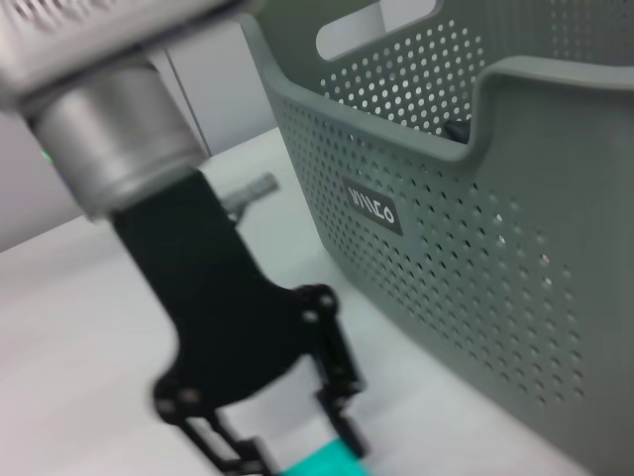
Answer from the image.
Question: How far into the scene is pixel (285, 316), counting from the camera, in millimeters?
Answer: Roughly 252 mm

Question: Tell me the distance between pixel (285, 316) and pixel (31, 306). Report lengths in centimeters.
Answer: Roughly 39 cm

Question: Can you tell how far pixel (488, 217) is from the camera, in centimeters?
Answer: Roughly 23 cm

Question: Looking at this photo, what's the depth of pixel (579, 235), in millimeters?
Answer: Roughly 192 mm

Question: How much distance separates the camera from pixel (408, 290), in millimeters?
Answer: Roughly 325 mm

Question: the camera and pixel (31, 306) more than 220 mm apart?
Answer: Yep

